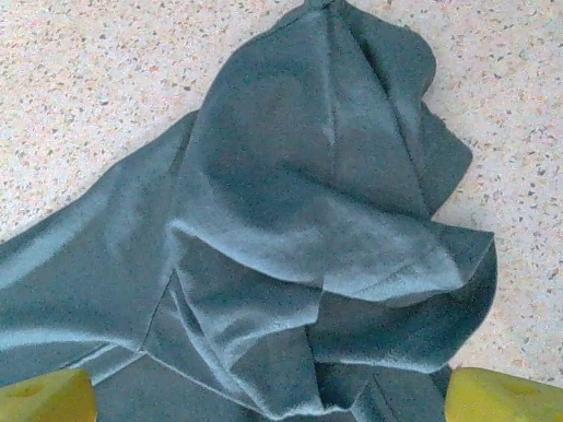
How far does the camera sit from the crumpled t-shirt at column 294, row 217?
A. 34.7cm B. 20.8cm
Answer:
B
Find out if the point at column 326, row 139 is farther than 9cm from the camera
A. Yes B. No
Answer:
A
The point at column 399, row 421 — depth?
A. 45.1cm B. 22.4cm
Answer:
B
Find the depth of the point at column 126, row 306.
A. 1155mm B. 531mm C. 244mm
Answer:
C
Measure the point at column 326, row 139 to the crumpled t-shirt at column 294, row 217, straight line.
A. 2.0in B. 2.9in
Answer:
A
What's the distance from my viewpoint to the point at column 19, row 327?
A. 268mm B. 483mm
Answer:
A
